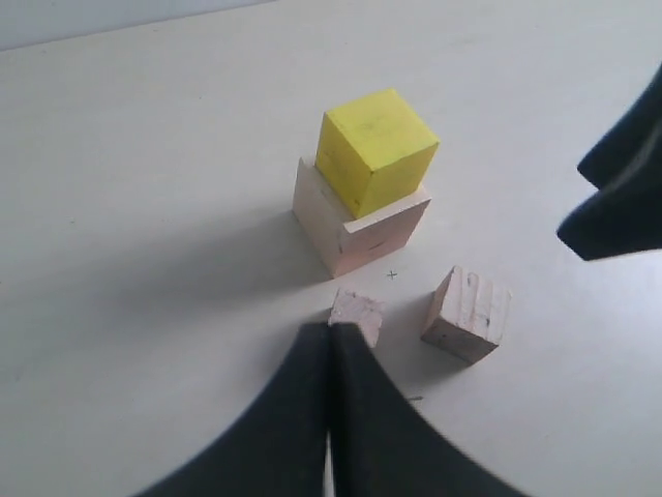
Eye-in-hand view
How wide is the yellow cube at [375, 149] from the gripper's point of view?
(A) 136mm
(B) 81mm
B
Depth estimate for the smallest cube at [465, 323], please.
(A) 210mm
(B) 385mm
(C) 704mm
B
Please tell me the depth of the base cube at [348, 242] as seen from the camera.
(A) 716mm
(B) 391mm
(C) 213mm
B
